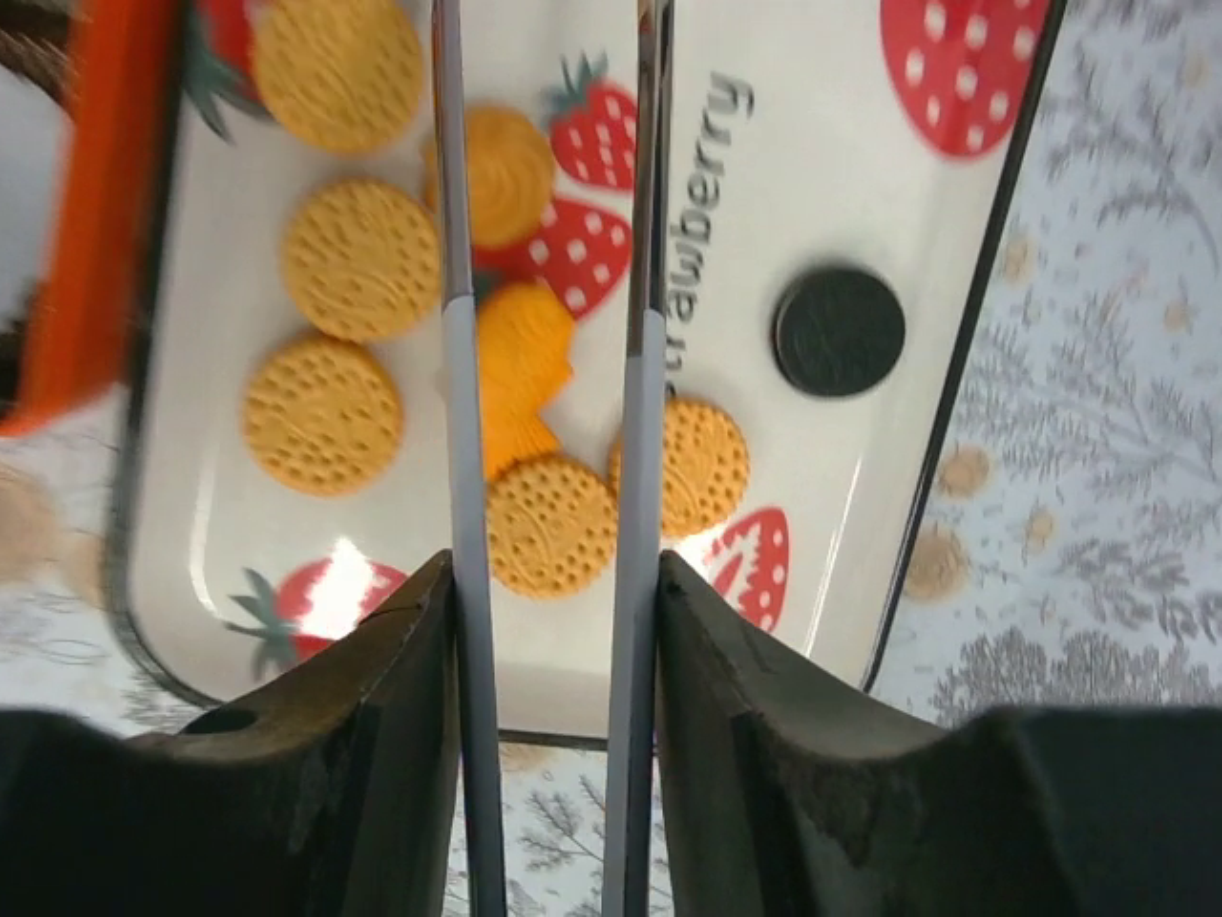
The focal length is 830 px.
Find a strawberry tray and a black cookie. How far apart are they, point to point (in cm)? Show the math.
Strawberry tray: pixel (850, 104), depth ≈ 27.6 cm
Black cookie: pixel (839, 316), depth ≈ 28.0 cm
Offset across the image ≈ 7.1 cm
Depth offset = 28.0 − 27.6 = 0.4 cm
Total distance = √(offset across the image² + depth offset²) = √(7.1² + 0.4²) = 7.1 cm
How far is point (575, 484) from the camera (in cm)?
27.3
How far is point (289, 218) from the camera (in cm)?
24.6
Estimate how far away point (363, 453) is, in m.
0.26
